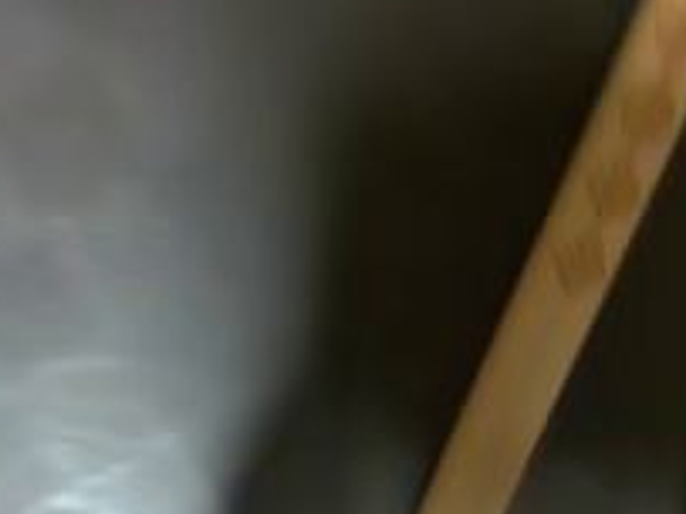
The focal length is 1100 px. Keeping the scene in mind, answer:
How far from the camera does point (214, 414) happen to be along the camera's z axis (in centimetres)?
11.1

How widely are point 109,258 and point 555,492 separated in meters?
0.050

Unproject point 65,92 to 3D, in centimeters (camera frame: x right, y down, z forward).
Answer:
(-2.7, -1.5, 10.9)

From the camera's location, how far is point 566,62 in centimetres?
10.3

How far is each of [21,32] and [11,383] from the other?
35 mm

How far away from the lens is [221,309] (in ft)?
0.359

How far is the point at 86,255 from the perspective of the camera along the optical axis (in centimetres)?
11.0

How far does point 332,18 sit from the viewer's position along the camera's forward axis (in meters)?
0.105

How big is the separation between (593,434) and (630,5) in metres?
0.040

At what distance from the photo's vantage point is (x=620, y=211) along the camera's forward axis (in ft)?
0.337

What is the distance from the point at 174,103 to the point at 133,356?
1.00 inches

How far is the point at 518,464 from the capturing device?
0.107 meters

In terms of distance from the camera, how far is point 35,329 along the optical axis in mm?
112

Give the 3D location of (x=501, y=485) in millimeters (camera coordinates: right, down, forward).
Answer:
(16, 23, 107)

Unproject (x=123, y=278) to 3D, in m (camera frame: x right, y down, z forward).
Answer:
(-0.022, 0.002, 0.110)

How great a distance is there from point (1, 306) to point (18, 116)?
19 millimetres

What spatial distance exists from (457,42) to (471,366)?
0.100 feet

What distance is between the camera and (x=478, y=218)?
4.14 inches
